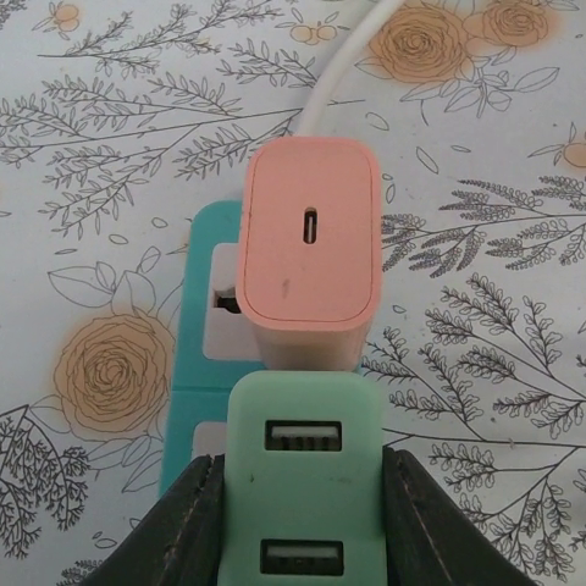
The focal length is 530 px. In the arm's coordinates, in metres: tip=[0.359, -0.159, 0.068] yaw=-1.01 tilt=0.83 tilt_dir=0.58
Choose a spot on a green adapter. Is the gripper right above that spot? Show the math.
Green adapter: pixel (304, 531)
Going straight down, the gripper lands at: (300, 482)
Gap right in the image ≈ 0.001 m
Gap up in the image ≈ -0.008 m
Image right, in the arm's axes = (cos(yaw), sin(yaw)) = (cos(-1.01), sin(-1.01)) = (0.532, -0.847)
Image up, in the arm's axes = (-sin(yaw), cos(yaw)) = (0.847, 0.532)
Move = gap right × image right + gap up × image up = 0.001 × (0.532, -0.847) + (-0.008) × (0.847, 0.532) = (-0.006, -0.005) m
Target = tip + move = (0.359, -0.159) + (-0.006, -0.005) = (0.353, -0.164) m
Distance to move = √((-0.006)² + (-0.005)²) = 0.008 m
Lined up (within 0.02 m)? 0.008 < 0.02, so yes
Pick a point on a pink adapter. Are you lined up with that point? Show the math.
Pink adapter: pixel (308, 289)
Going straight down, the gripper lands at: (300, 482)
Gap right in the image ≈ 0.002 m
Gap up in the image ≈ 0.034 m
Image right, in the arm's axes = (cos(yaw), sin(yaw)) = (cos(-1.01), sin(-1.01)) = (0.532, -0.847)
Image up, in the arm's axes = (-sin(yaw), cos(yaw)) = (0.847, 0.532)
Move = gap right × image right + gap up × image up = 0.002 × (0.532, -0.847) + 0.034 × (0.847, 0.532) = (0.030, 0.016) m
Target = tip + move = (0.359, -0.159) + (0.030, 0.016) = (0.389, -0.143) m
Distance to move = √(0.030² + 0.016²) = 0.034 m
Lined up (within 0.02 m)? 0.034 ≥ 0.02, so no
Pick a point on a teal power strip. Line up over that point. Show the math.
Teal power strip: pixel (206, 377)
Going straight down, the gripper lands at: (300, 482)
Gap right in the image ≈ -0.024 m
Gap up in the image ≈ 0.027 m
Image right, in the arm's axes = (cos(yaw), sin(yaw)) = (cos(-1.01), sin(-1.01)) = (0.532, -0.847)
Image up, in the arm's axes = (-sin(yaw), cos(yaw)) = (0.847, 0.532)
Move = gap right × image right + gap up × image up = -0.024 × (0.532, -0.847) + 0.027 × (0.847, 0.532) = (0.010, 0.035) m
Target = tip + move = (0.359, -0.159) + (0.010, 0.035) = (0.369, -0.124) m
Distance to move = √(0.010² + 0.035²) = 0.036 m
Lined up before moving (within 0.02 m)? 0.036 ≥ 0.02, so no
